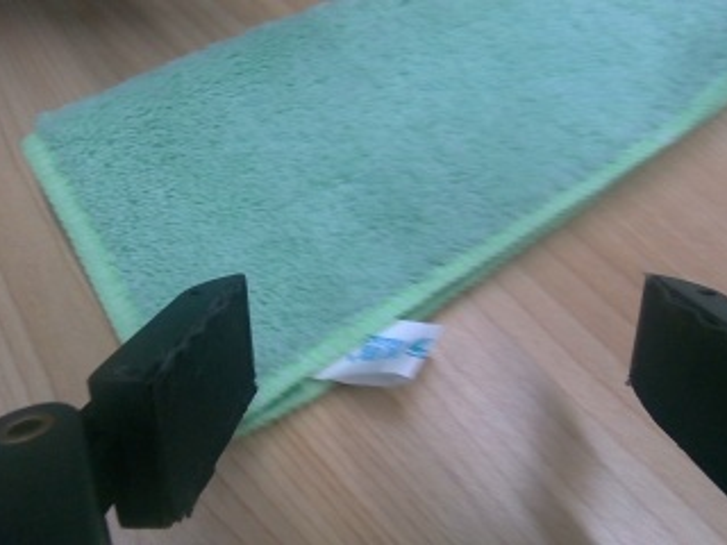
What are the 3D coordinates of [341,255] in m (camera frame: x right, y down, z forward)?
(-0.006, -0.005, 0.149)

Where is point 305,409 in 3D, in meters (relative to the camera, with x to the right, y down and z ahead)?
(-0.014, 0.035, 0.127)

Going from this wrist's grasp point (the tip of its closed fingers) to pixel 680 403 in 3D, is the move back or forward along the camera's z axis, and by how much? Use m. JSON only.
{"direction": "back", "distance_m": 0.035}

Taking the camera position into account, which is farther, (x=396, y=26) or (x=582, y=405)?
(x=396, y=26)

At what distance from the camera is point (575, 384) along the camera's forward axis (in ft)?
0.41

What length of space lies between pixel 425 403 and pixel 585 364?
4.4 centimetres

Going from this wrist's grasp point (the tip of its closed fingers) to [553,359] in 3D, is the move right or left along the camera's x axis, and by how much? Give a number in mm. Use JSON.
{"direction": "right", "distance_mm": 34}

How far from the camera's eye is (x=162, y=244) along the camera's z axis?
15.6cm

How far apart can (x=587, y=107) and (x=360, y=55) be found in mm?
88

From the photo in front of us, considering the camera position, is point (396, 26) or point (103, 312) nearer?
point (103, 312)

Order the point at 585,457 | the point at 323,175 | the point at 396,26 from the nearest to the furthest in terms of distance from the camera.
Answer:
the point at 585,457 < the point at 323,175 < the point at 396,26

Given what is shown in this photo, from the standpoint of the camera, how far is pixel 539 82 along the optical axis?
179 mm

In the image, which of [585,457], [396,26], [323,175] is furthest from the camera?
[396,26]

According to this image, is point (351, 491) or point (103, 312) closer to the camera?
point (351, 491)

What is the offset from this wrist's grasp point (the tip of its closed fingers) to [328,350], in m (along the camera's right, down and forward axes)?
(-0.026, 0.015, 0.022)

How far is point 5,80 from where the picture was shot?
19.9cm

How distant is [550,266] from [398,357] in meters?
0.05

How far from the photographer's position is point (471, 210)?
0.503ft

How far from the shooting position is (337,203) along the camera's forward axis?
0.16m

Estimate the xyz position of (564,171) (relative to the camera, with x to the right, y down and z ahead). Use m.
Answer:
(0.066, -0.033, 0.158)

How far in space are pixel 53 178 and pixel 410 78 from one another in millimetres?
128

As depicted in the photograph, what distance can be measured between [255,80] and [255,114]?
0.02 metres

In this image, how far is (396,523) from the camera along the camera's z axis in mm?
113

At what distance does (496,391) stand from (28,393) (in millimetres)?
122

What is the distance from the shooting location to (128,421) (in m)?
0.06

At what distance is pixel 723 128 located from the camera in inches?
6.44

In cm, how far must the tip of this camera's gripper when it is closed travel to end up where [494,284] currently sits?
3.6
